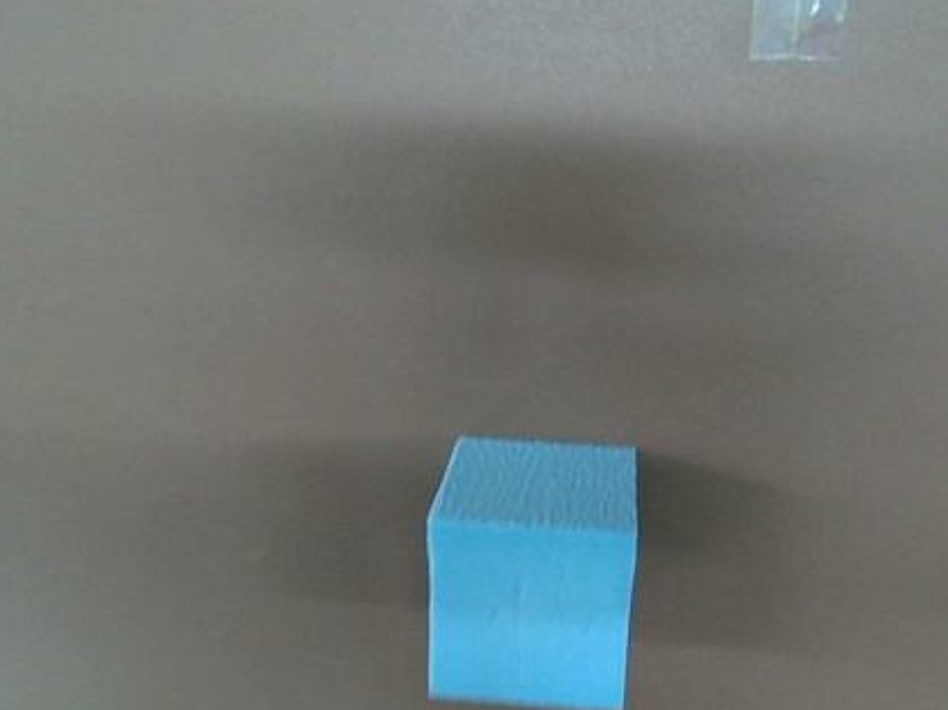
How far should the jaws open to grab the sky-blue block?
I'd put it at 5.8 centimeters.
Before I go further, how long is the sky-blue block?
Approximately 8.5 centimeters.
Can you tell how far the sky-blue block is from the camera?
Roughly 25.2 centimeters from the viewpoint.
